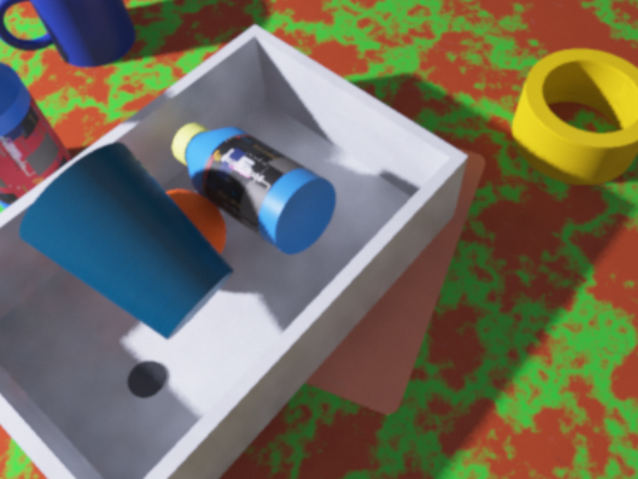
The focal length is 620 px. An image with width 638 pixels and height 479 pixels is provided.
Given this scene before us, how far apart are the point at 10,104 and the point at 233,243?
17.3 centimetres

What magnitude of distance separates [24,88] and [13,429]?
0.23 metres

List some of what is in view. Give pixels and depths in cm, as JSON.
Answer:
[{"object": "cup", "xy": [125, 239], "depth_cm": 33.8}, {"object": "mug", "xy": [74, 10], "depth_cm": 51.7}]

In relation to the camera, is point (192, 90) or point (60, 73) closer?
point (192, 90)

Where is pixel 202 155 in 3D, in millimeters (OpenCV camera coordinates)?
(-75, -54, 404)

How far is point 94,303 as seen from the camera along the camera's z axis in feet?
1.47

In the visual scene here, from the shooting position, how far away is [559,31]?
1.852 feet

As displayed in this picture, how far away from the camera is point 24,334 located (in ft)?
1.44

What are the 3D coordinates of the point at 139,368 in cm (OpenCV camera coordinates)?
(-11.8, 8.5, 41.8)

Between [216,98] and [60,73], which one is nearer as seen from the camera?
[216,98]

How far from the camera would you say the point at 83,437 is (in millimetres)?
401

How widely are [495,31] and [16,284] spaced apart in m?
0.46

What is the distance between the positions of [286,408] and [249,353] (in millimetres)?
45

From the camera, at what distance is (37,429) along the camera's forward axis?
345mm

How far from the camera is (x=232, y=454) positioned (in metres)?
0.38

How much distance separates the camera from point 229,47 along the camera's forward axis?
18.39 inches

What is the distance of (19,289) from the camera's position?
0.44 meters

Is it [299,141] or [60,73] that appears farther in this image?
[60,73]
